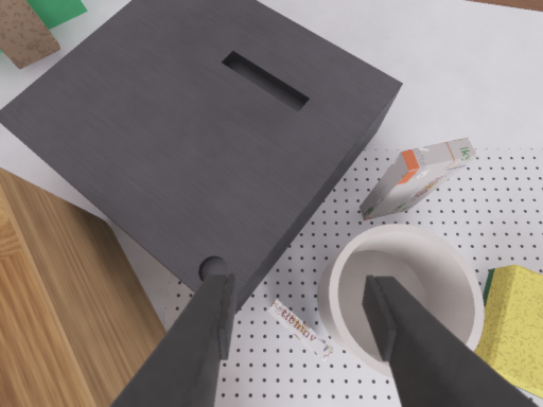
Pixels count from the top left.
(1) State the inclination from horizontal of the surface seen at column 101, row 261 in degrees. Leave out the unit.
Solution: 90
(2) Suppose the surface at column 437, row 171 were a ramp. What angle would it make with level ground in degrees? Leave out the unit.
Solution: 90
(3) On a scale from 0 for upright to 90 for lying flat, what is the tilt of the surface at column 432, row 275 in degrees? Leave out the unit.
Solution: 0
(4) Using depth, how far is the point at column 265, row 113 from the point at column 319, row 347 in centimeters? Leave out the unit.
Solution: 15
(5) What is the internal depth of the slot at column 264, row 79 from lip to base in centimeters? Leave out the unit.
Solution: 1
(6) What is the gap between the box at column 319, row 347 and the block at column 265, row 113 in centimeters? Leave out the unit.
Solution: 2
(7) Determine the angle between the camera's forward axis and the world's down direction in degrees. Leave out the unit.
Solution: 19
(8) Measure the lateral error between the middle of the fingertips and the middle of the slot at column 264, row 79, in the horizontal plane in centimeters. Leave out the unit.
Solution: 15
